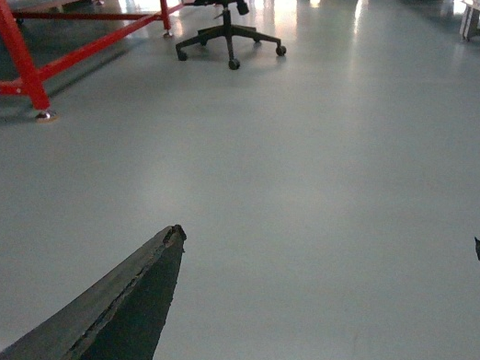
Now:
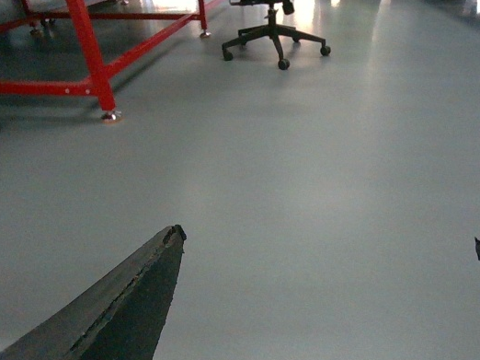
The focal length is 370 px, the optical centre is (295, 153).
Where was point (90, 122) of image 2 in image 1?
[22, 122]
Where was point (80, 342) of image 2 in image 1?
on the gripper
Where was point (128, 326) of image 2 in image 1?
on the gripper
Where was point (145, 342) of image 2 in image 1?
on the gripper
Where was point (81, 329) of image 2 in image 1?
on the gripper
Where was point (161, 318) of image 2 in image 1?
on the gripper
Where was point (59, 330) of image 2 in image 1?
on the gripper
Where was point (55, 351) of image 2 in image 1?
on the gripper
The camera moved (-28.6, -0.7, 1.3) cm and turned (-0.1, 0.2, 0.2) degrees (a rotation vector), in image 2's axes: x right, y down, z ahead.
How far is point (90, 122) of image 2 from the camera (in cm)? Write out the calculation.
In image 1: (22, 122)
Lens distortion: small
Corrected for the turn = (22, 122) rotated by (0.1, -0.2, -0.2) degrees = (20, 122)
Parallax in x = 20 - 90 = -70 px
Pixels from centre = 20 - 295 = -275 px
Depth = (focal length * move right - pixels from centre * move ahead) / parallax = (370 * (-28.6) - (-275) * 1.3) / (-70) = (-10582 - (-357.5)) / (-70) = -10224.5 / (-70) = 146.1 cm
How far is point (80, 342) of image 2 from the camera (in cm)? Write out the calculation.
In image 1: it moves with the camera, so can't triangulate
Depth ~ 6.4 cm
